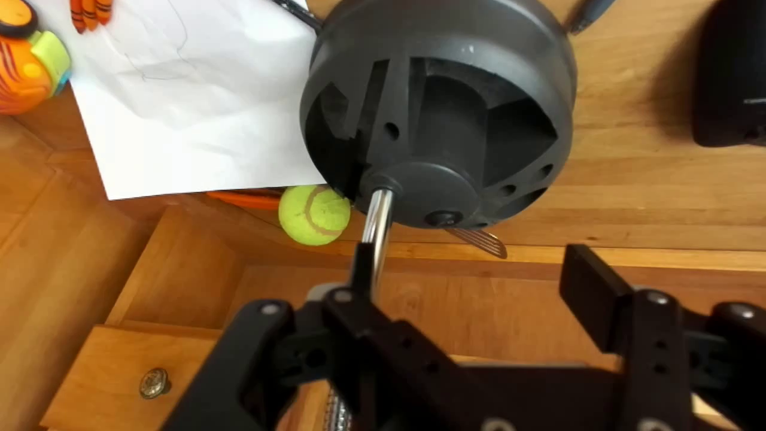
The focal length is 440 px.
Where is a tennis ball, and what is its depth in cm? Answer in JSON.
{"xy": [314, 214], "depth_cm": 37.1}
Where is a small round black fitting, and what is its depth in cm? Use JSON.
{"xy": [443, 218], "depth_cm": 25.3}
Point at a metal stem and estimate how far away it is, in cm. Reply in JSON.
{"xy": [379, 224], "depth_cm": 23.3}
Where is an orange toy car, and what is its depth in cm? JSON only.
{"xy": [27, 69], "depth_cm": 29.8}
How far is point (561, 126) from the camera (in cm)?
22.9
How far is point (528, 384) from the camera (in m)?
0.09
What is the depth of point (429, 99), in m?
0.24
